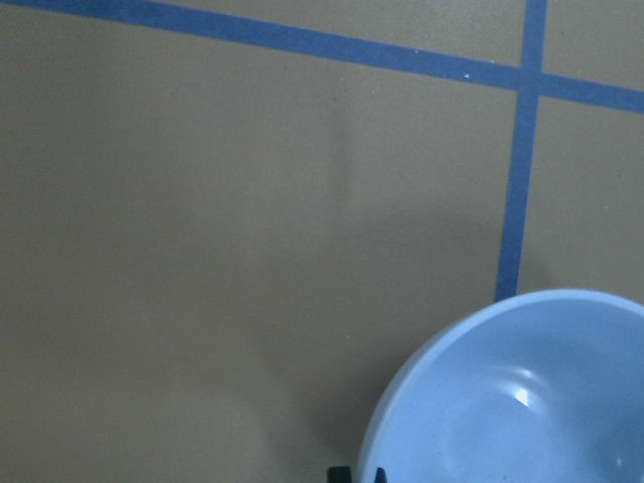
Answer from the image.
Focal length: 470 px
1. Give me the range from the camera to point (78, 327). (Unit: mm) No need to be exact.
174
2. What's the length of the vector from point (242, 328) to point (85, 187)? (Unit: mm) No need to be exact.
79
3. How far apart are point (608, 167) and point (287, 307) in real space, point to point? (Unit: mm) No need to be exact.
153
